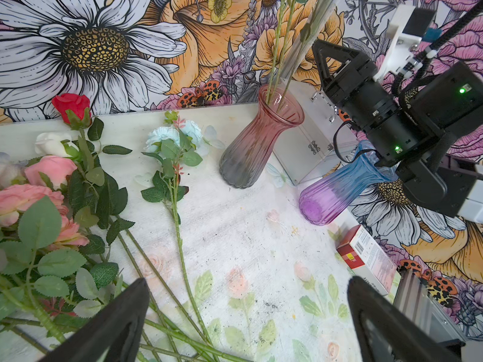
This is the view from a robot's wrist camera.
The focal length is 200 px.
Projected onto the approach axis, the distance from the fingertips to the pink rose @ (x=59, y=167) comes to 21.7 cm.
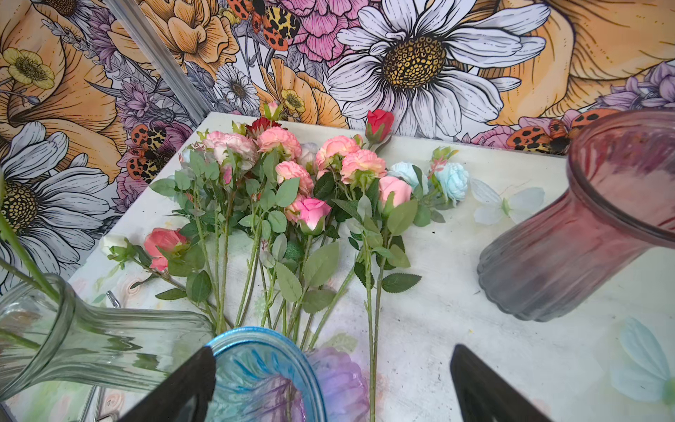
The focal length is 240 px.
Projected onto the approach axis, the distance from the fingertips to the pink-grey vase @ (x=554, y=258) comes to 11.3 cm.
